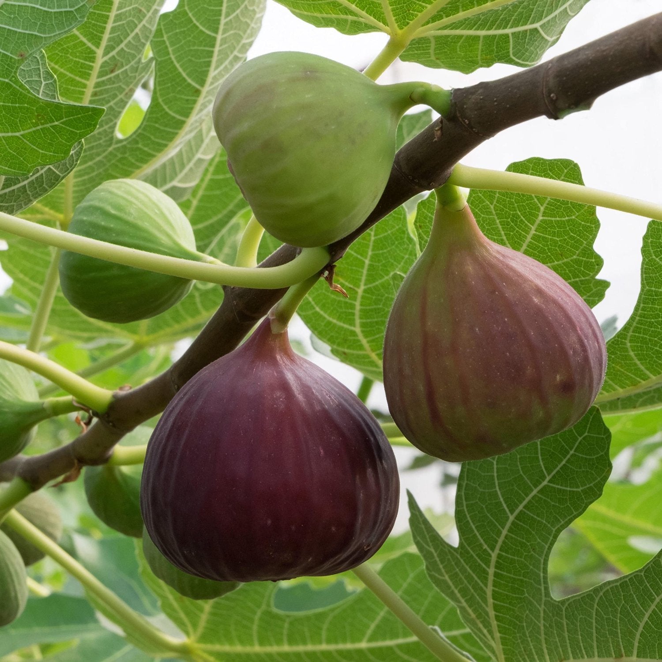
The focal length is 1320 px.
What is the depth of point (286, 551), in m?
0.283
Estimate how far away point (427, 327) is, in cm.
28.3
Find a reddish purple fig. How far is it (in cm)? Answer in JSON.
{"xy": [267, 470], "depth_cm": 27.9}
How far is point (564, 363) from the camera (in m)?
0.281
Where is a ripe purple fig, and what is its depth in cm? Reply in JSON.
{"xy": [487, 346], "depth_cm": 27.8}
